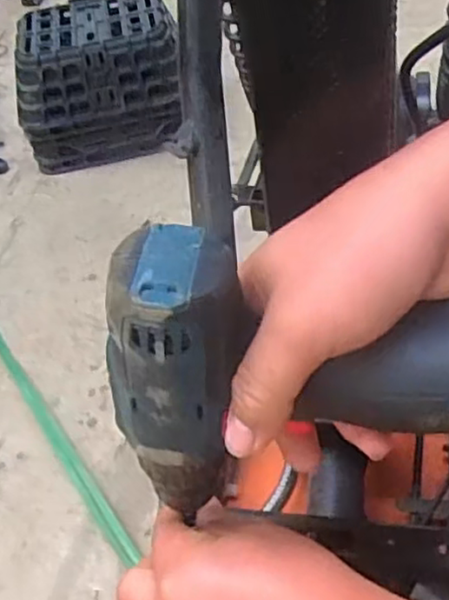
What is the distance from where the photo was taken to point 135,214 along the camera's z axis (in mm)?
1090

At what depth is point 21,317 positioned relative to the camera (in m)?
0.99

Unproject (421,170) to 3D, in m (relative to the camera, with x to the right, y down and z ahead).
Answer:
(0.072, -0.047, 0.234)

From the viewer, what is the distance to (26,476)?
0.83m

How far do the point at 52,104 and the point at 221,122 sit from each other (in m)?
0.72

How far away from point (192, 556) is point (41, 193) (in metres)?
0.95

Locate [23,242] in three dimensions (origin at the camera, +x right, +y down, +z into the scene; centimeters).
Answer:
(-32.1, -9.6, 109.2)

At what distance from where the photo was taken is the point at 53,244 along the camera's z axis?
1075 mm

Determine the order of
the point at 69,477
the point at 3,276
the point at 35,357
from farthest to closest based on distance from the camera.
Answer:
1. the point at 3,276
2. the point at 35,357
3. the point at 69,477

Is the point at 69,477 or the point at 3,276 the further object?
the point at 3,276

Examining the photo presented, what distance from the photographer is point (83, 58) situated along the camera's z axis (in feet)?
3.56

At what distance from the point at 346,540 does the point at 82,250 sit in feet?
2.44

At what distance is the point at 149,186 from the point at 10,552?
1.969ft

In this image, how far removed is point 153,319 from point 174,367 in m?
0.03

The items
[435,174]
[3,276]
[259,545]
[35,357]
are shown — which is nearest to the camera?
[435,174]

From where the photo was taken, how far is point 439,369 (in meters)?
0.25

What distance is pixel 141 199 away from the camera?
3.645 feet

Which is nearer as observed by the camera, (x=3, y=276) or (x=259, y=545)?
(x=259, y=545)

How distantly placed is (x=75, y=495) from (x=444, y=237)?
662 millimetres

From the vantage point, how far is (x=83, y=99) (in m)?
1.10

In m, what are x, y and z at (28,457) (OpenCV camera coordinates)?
(-0.232, 0.184, 0.842)

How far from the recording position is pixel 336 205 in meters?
0.25

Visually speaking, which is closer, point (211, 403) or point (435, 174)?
point (435, 174)
